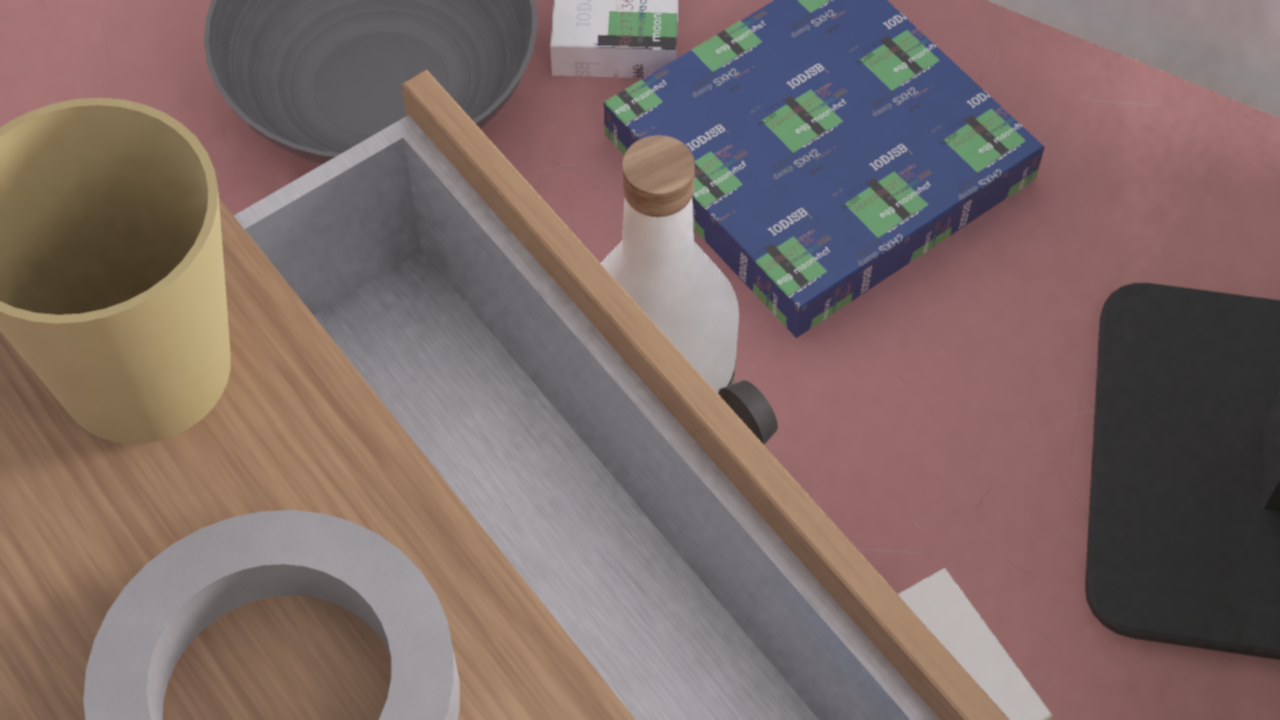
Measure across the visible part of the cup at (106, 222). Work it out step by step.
Real size ≈ 11.9 cm
Opposite edges: (97, 98), (123, 442)
Size in pixels = √((123 − 97)² + (442 − 98)²) = 345 px
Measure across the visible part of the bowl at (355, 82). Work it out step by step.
Real size ≈ 17.8 cm
Opposite edges: (214, 82), (519, 82)
Size in pixels = 519 − 214 = 305 px
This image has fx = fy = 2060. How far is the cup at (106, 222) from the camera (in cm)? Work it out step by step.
Depth = focal length × real size / size in pixels = 2060 × 11.9 / 345 = 71.1 cm
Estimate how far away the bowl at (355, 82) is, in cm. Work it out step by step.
Depth = focal length × real size / size in pixels = 2060 × 17.8 / 305 = 120.2 cm
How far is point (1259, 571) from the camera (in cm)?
108.0
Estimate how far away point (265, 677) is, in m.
0.666
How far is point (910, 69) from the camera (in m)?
1.226
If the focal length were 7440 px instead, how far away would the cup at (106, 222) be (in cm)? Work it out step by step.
Depth = focal length × real size / size in pixels = 7440 × 11.9 / 345 = 256.6 cm
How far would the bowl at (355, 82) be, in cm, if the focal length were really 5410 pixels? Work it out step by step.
Depth = focal length × real size / size in pixels = 5410 × 17.8 / 305 = 315.7 cm
